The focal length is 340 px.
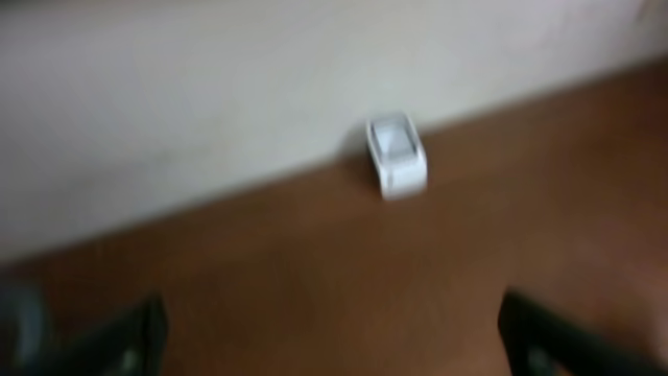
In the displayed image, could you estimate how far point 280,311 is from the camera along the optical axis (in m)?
0.54

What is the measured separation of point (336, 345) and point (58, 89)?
53.5 centimetres

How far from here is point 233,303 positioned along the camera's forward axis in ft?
1.83

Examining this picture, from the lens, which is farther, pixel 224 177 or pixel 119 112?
pixel 224 177

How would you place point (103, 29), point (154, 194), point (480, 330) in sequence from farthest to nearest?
point (154, 194), point (480, 330), point (103, 29)

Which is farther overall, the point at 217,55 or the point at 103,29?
the point at 217,55

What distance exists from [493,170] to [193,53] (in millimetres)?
574

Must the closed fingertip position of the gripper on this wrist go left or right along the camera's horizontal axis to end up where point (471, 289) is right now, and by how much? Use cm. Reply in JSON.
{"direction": "right", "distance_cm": 21.4}

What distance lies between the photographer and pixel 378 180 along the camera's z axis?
687 mm

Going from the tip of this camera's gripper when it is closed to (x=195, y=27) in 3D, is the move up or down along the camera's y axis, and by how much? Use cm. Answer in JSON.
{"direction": "up", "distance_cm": 25.4}

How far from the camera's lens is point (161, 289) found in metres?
0.59

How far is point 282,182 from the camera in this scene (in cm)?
71.1

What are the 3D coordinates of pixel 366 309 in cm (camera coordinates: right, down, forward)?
(4.8, 18.9, 53.1)

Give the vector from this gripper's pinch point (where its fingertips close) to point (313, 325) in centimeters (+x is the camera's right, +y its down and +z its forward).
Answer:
(-3.4, 17.7, 42.9)

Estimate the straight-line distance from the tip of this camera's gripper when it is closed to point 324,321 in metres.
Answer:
0.46

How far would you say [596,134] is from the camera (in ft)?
2.32

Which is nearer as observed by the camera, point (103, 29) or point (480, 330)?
point (103, 29)

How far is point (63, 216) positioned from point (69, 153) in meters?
0.16

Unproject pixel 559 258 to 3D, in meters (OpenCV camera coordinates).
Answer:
(0.367, 0.114, 0.550)

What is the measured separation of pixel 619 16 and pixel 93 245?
1136 millimetres

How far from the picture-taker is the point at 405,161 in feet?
2.04

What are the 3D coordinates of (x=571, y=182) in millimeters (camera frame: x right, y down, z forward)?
(448, -13, 638)

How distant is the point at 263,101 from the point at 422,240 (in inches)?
14.32

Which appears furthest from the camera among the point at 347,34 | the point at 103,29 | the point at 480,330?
the point at 347,34

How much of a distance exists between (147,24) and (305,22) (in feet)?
0.69

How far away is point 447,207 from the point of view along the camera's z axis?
0.63 metres

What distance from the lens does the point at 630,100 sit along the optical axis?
2.486 feet
